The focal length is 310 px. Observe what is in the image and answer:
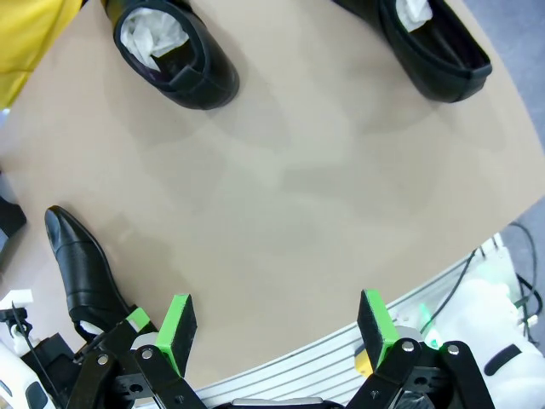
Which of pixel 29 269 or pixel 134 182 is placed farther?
pixel 29 269

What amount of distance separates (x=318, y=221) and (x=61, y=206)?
0.389 meters

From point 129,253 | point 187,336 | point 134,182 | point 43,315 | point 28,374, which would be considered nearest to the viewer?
point 187,336

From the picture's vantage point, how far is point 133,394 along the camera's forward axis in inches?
3.27

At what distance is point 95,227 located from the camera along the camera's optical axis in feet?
1.334

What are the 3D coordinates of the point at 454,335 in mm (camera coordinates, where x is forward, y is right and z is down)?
(407, 292, 200)

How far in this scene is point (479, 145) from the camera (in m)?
0.298

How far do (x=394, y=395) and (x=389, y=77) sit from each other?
1.034 feet

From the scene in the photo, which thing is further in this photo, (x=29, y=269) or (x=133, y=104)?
(x=29, y=269)

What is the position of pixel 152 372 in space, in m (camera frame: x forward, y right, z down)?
(0.083, -0.038, 0.051)

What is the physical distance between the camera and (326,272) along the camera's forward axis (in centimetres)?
36.6

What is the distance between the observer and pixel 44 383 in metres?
0.208

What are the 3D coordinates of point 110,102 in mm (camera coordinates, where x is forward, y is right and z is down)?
(357, -215, -143)

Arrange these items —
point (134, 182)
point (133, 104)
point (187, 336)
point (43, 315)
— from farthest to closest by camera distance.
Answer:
point (43, 315) → point (134, 182) → point (133, 104) → point (187, 336)

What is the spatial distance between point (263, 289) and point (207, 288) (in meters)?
0.077

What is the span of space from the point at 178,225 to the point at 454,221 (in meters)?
0.341

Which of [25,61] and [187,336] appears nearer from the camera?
[187,336]

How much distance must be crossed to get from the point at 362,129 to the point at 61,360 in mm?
405

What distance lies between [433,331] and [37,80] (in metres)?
0.802

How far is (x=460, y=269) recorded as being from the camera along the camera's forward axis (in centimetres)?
45.3

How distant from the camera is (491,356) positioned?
30.3 centimetres

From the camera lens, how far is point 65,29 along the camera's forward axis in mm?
338

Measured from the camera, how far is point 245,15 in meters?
0.306
